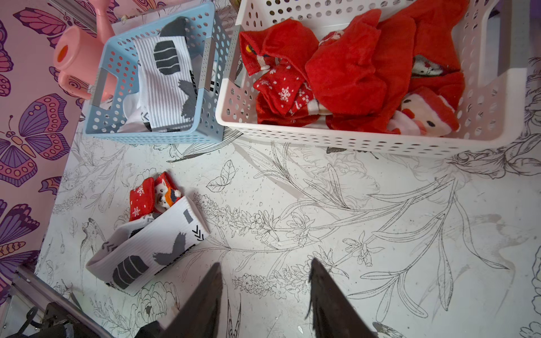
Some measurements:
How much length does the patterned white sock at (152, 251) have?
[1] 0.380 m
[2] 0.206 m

2

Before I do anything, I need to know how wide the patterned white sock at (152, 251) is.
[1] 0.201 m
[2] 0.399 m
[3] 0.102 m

3

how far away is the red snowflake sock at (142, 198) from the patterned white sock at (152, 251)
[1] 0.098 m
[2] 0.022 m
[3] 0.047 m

1

